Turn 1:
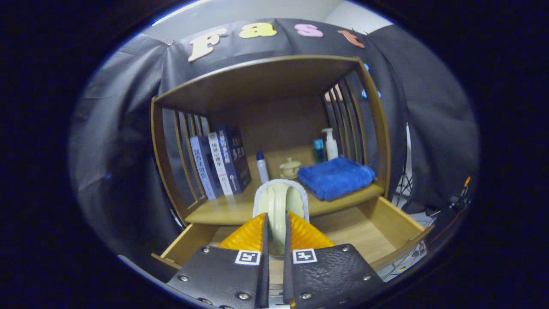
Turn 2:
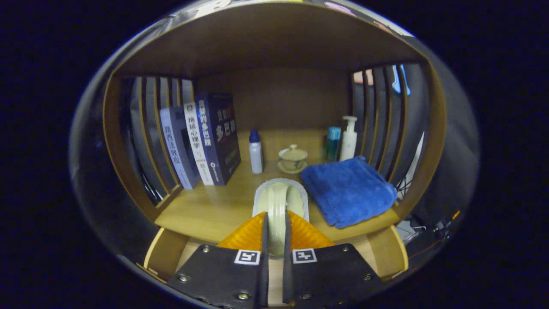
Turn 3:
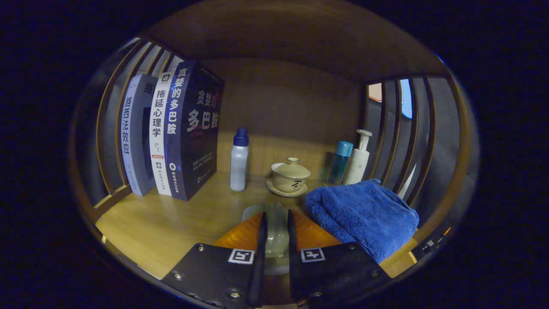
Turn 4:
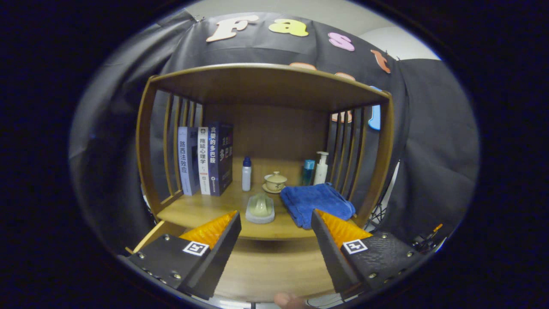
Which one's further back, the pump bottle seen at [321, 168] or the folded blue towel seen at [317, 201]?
The pump bottle
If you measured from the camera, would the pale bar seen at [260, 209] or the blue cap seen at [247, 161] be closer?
The pale bar
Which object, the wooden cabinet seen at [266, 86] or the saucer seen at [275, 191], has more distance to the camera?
The saucer
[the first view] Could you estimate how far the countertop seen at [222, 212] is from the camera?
33.3 cm
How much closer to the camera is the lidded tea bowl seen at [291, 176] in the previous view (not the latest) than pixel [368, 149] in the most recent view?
38.5 cm
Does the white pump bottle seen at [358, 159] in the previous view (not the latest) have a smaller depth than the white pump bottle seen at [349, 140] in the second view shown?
Yep
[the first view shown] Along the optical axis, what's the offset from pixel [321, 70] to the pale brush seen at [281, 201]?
-14.8 cm
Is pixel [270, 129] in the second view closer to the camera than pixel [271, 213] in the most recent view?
Nope
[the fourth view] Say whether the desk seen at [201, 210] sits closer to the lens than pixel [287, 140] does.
Yep
